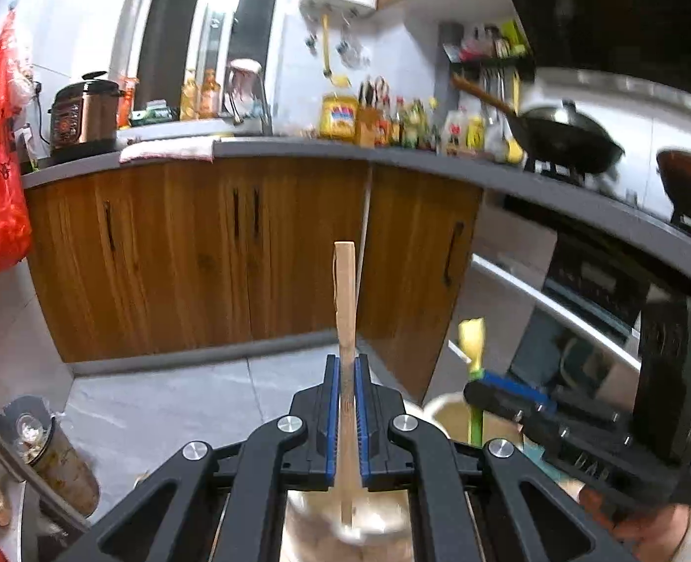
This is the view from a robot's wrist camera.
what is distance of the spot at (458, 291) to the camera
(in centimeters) About 67 cm
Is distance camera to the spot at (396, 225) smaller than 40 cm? No
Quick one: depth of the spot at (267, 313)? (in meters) About 1.04 m
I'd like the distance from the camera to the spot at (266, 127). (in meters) About 1.13 m
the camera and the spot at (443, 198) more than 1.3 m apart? No
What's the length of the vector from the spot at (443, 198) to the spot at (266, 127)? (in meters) About 0.85 m
